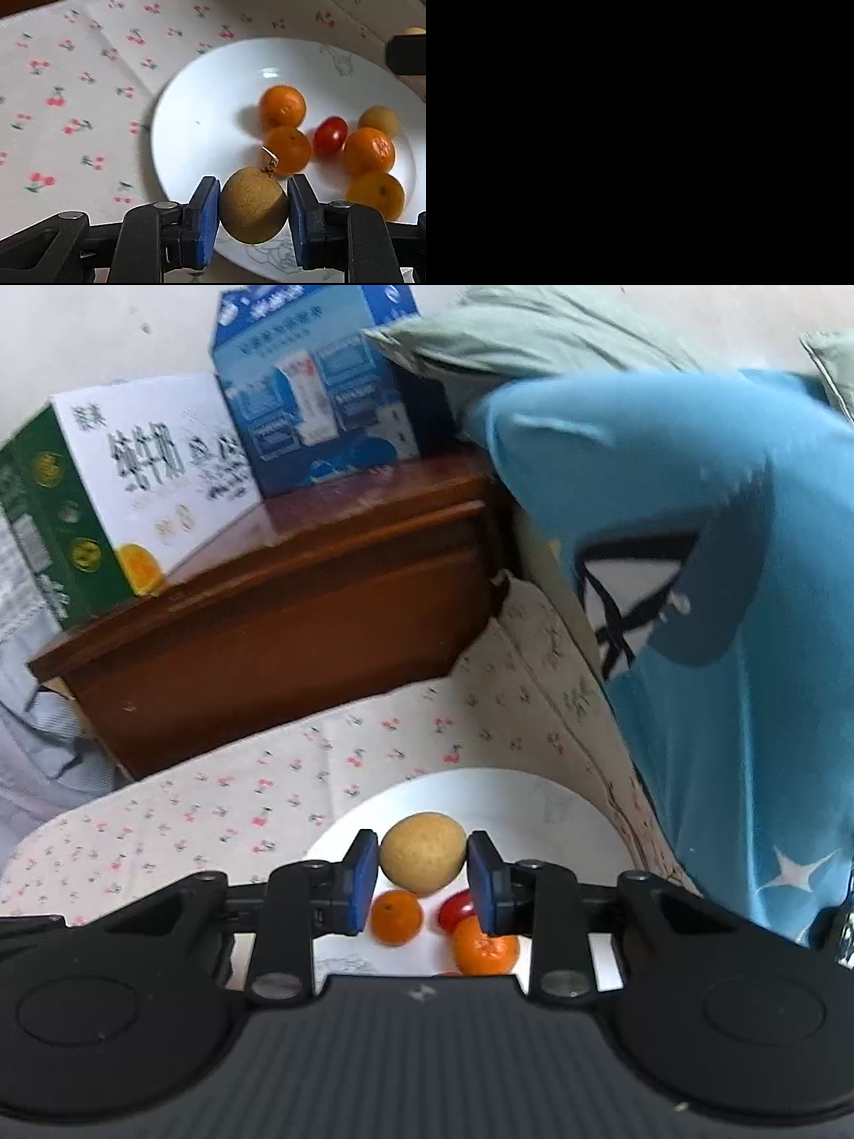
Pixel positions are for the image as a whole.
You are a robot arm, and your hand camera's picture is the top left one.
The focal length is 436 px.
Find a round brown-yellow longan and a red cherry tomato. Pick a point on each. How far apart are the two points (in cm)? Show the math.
Round brown-yellow longan: pixel (255, 217), depth ≈ 13.6 cm
Red cherry tomato: pixel (330, 134), depth ≈ 27.1 cm
Gap in the image plane ≈ 4.8 cm
Depth gap = 27.1 − 13.6 = 13.5 cm
Total distance = √(gap in the image plane² + depth gap²) = √(4.8² + 13.5²) = 14.3 cm
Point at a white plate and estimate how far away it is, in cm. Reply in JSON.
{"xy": [198, 104], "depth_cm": 28.4}
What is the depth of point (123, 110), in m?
0.278
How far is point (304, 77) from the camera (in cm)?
32.6
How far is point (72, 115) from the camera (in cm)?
26.4
